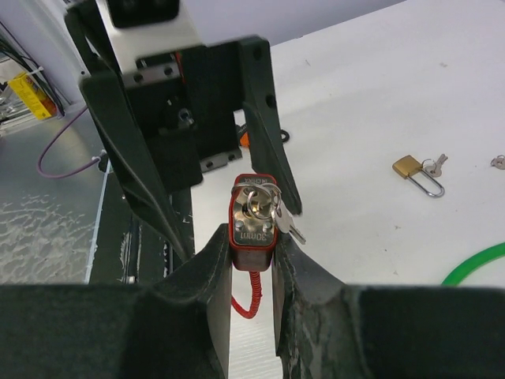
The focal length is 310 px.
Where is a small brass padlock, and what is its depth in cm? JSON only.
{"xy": [407, 166], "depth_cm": 42.4}
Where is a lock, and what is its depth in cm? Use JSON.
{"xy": [253, 232], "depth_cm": 11.8}
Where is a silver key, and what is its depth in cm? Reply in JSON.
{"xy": [281, 216], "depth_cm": 12.4}
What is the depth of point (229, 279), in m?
0.08
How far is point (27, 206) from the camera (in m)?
0.60
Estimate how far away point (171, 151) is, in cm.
22.5
